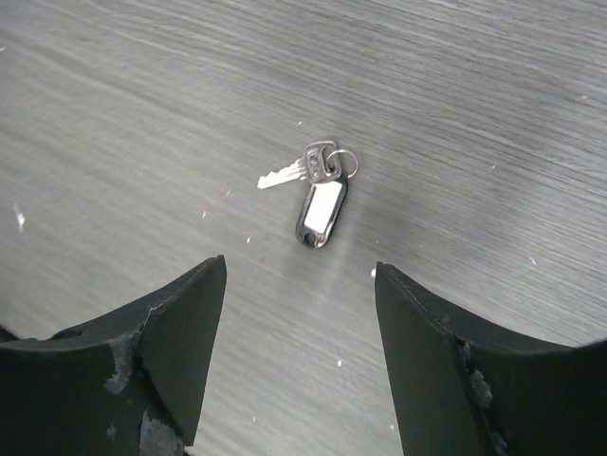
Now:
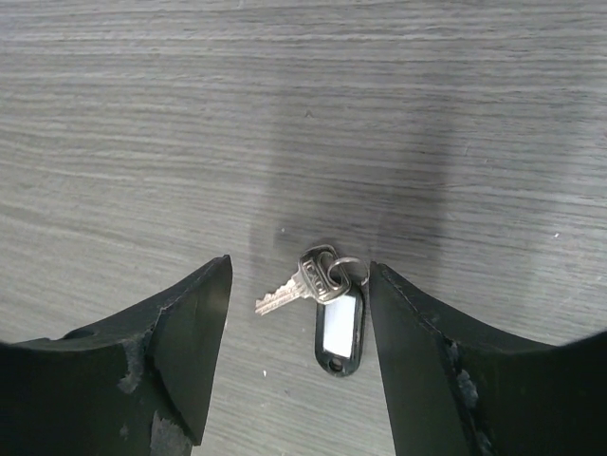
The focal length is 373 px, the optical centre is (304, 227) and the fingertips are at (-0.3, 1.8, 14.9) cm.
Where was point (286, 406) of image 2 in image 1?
[257, 270]
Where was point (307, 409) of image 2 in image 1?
[274, 276]
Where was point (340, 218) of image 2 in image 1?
[348, 123]
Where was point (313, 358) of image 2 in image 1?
[293, 232]
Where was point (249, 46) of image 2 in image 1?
out of view
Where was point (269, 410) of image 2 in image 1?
[242, 273]
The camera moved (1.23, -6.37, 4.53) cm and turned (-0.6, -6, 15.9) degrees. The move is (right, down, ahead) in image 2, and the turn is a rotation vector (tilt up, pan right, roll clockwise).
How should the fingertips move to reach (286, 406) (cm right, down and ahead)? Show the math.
In image 1: (257, 270)
Lens distortion: small
Corrected for the turn = (257, 270) rotated by (0.6, 6, -15.9) degrees = (309, 272)
Disparity in y = 272 − 406 = -134 px
Pixels from centre = 272 − 227 = 45 px
Depth = (focal length × move down − pixels from centre × move ahead) / disparity = (373 × (-6.37) − 45 × 4.53) / (-134) = (-2376.01 − 203.85) / (-134) = -2579.86 / (-134) = 19.3 cm
Right of the camera = (x − centre x) × depth / focal length = (286 − 304) × 19.3 / 373 = -0.9 cm
Down from the camera = (y − centre y) × depth / focal length = (406 − 227) × 19.3 / 373 = 9.3 cm
Offset = (right, down, depth) − fingertips = (-0.9, 9.3, 19.3) − (-0.3, 1.8, 14.9) = (-0.6, 7.5, 4.4) cm
Between the fingers? no
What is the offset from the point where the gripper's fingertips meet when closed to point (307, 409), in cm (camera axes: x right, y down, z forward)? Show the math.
In image 1: (274, 276)
Lens distortion: small
Corrected for the turn = (274, 276) rotated by (0.6, 6, -15.9) degrees = (327, 273)
Disparity in y = 273 − 409 = -136 px
Pixels from centre = 273 − 227 = 46 px
Depth = (focal length × move down − pixels from centre × move ahead) / disparity = (373 × (-6.37) − 46 × 4.53) / (-136) = (-2376.01 − 208.38) / (-136) = -2584.39 / (-136) = 19.0 cm
Right of the camera = (x − centre x) × depth / focal length = (307 − 304) × 19.0 / 373 = 0.2 cm
Down from the camera = (y − centre y) × depth / focal length = (409 − 227) × 19.0 / 373 = 9.3 cm
Offset = (right, down, depth) − fingertips = (0.2, 9.3, 19.0) − (-0.3, 1.8, 14.9) = (0.5, 7.5, 4.1) cm
Between the fingers? no
